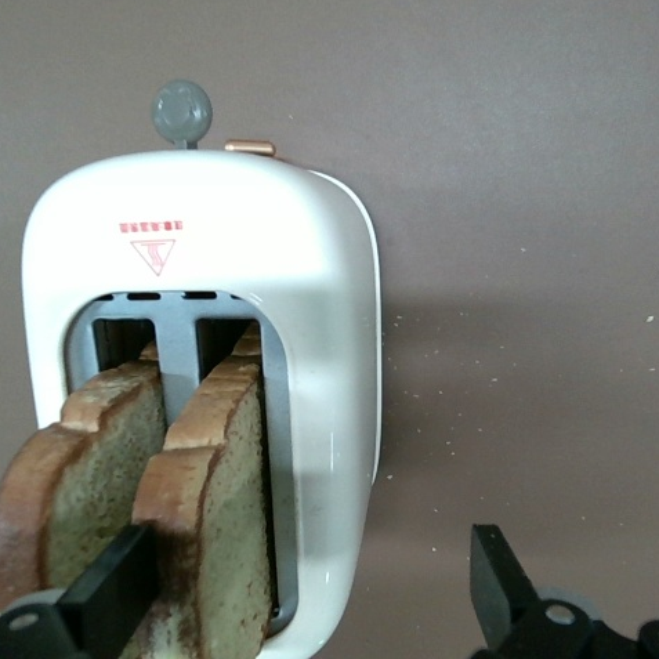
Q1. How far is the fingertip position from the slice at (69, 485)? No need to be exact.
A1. Measured at the fingertips, my distance to the slice at (69, 485) is 3 inches.

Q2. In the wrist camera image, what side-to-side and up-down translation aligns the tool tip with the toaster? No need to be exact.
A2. Aiming the tool tip at the toaster without moving forward requires 2 inches to the left and 4 inches up.

